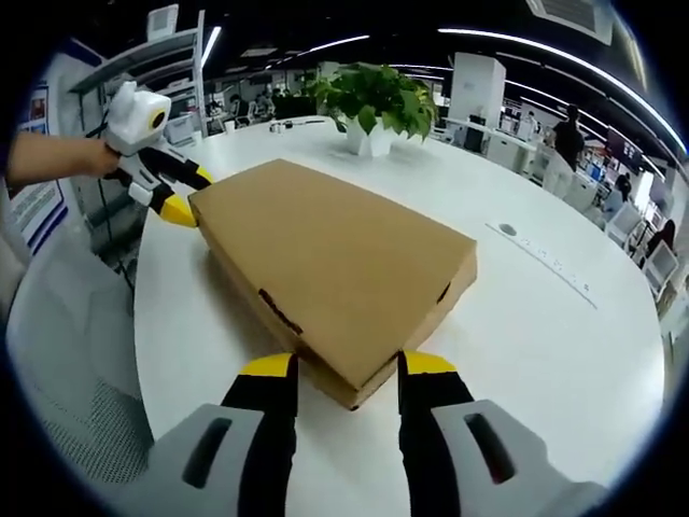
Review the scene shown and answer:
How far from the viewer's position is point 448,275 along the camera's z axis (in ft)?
0.445

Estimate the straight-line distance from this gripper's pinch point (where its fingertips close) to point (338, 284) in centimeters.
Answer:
4.1

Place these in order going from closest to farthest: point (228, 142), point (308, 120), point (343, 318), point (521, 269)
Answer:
1. point (343, 318)
2. point (521, 269)
3. point (228, 142)
4. point (308, 120)

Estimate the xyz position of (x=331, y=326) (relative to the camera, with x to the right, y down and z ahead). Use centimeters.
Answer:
(-0.7, 3.6, 11.0)

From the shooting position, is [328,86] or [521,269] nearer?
[521,269]

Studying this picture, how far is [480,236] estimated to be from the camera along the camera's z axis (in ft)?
1.107

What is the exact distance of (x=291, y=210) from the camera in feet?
0.644

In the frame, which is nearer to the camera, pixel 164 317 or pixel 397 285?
pixel 397 285

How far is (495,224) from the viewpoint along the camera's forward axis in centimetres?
37.2

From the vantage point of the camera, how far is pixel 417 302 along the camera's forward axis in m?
0.121

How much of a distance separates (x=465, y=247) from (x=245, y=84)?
7.117 meters

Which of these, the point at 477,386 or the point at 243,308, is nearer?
the point at 477,386

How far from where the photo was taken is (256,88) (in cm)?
478.6

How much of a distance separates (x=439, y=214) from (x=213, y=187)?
0.367 m

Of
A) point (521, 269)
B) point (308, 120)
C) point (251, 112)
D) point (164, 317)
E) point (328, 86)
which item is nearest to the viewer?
point (164, 317)

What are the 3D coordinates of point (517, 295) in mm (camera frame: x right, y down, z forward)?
(231, 55, 238)

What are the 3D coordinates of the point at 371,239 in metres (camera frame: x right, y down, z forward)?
(0.019, -0.011, 0.162)

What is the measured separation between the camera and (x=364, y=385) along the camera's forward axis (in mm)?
88

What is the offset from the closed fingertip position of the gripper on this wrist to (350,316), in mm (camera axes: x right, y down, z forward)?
(-9, -24, -13)

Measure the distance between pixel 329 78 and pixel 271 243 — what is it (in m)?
0.610

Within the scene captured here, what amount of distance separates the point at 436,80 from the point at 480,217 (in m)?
6.475

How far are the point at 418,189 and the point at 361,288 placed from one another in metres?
0.403

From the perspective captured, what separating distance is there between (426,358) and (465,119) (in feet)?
19.071

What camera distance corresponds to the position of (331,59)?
4.795 metres

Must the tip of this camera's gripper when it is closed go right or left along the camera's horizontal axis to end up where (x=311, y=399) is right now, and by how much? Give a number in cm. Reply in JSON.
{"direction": "left", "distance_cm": 3.9}

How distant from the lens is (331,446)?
0.417 feet

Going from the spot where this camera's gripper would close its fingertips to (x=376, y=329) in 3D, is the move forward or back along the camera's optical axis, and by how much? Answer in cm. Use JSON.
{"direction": "back", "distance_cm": 1.9}
